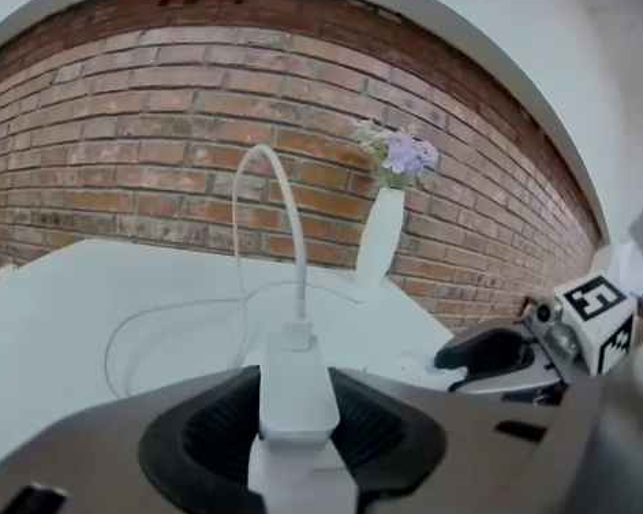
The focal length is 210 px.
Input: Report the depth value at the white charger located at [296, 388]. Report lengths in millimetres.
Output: Roughly 90 millimetres.
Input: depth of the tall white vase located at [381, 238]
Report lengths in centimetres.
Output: That's 42 centimetres.
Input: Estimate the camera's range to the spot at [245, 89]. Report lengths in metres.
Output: Its depth is about 0.35 metres.
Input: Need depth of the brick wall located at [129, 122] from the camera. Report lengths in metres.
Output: I'd estimate 0.30 metres.
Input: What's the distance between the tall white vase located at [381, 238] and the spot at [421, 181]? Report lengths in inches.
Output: About 9 inches, straight-line.
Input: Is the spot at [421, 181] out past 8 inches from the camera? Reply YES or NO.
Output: YES
